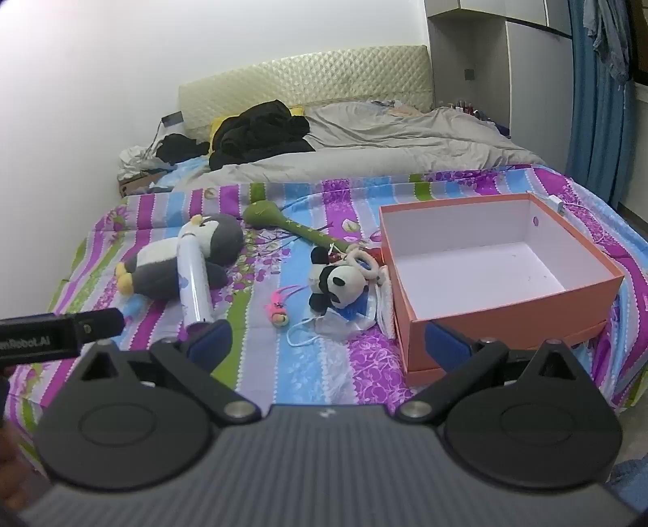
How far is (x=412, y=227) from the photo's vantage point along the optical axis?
22.55 inches

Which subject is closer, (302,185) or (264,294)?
(264,294)

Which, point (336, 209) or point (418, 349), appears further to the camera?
point (336, 209)

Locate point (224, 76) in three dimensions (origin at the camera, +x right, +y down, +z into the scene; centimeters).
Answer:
(-72.5, -124.0, 176.3)

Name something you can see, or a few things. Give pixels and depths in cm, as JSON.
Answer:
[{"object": "orange box", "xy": [502, 320], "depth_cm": 29.6}, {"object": "panda plush", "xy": [338, 281], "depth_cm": 42.8}, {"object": "long green plush stick", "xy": [292, 226], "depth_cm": 73.2}]

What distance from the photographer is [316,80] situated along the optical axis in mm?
1839

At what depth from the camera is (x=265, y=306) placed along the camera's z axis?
523 mm

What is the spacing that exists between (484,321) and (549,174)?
763 millimetres

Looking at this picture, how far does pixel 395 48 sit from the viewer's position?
173.6 cm

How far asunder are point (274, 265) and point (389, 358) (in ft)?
1.131

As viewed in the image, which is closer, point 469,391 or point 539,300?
point 469,391

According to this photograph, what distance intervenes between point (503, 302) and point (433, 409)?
1.560 feet

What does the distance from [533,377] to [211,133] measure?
2.114m

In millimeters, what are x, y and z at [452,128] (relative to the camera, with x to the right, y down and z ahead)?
(560, -559, 1188)

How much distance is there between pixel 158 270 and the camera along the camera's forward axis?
54.4 centimetres

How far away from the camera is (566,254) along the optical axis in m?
0.412

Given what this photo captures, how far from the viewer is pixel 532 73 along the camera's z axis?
1.452 meters

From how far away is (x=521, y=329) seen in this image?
305 mm
